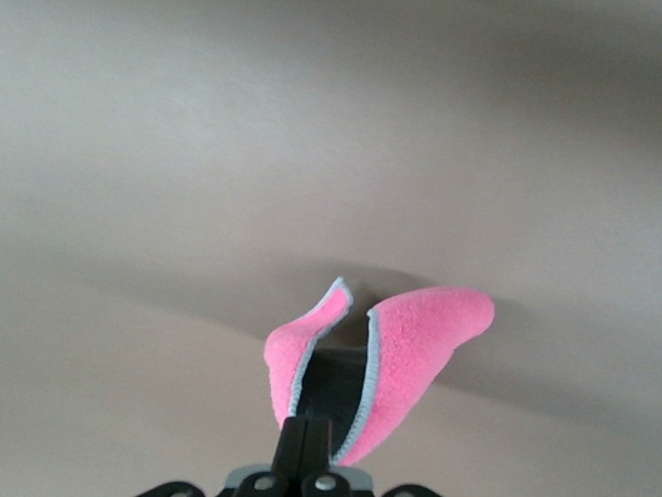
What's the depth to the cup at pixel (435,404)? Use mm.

Can't see any cup

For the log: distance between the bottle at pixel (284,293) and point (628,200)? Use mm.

No bottle in this image

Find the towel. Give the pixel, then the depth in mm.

(408,350), 308 millimeters

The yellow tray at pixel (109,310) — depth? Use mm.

Yellow tray not found

